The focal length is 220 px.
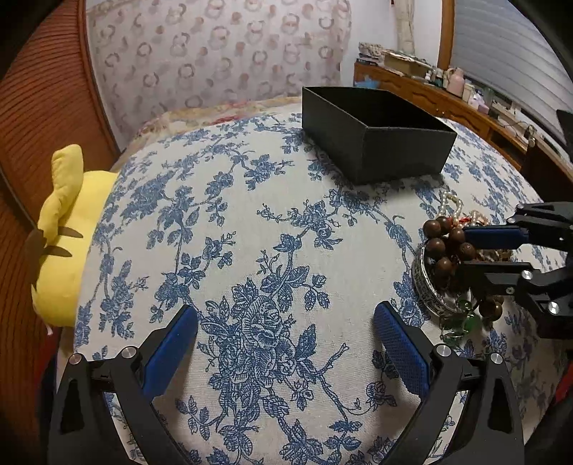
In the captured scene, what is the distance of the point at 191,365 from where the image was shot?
3.85 inches

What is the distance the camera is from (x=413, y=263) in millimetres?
133

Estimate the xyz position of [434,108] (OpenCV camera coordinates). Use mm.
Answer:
(1031, -936, 1050)

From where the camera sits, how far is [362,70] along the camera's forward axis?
5.092ft

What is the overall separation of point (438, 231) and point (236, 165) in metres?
0.184

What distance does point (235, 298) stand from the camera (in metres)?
0.123

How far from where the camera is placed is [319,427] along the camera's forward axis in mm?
79

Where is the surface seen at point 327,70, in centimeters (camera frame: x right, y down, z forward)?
(39.4, -166.2, 161.1)

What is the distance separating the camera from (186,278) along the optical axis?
0.130 m

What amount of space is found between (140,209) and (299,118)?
23.6 centimetres

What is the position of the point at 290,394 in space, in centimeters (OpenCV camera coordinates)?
(0.2, 7.4, 9.0)

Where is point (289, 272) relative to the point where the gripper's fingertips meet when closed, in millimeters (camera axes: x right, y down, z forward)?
(3, -17, 2)

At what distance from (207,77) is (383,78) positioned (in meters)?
1.514

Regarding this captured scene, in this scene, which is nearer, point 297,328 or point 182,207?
point 297,328

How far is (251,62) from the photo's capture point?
55.74 inches

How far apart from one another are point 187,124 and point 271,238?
3.838 feet

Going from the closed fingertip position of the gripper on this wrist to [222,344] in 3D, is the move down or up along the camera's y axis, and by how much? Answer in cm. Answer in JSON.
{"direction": "down", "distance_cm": 2.0}

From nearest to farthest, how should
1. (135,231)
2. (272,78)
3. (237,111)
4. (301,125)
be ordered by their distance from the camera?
(135,231) < (301,125) < (237,111) < (272,78)

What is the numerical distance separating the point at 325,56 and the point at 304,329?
229.6 cm

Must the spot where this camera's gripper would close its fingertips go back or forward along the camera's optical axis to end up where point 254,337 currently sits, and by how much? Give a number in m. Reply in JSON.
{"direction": "back", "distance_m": 0.022}

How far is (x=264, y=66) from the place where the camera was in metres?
1.479

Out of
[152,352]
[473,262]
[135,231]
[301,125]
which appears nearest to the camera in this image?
[152,352]

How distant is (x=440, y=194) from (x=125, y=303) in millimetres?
285

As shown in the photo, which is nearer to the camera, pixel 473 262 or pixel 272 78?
pixel 473 262

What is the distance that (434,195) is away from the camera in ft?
0.579

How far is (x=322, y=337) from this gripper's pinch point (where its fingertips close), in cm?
3.3

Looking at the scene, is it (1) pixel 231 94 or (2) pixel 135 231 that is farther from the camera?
(1) pixel 231 94
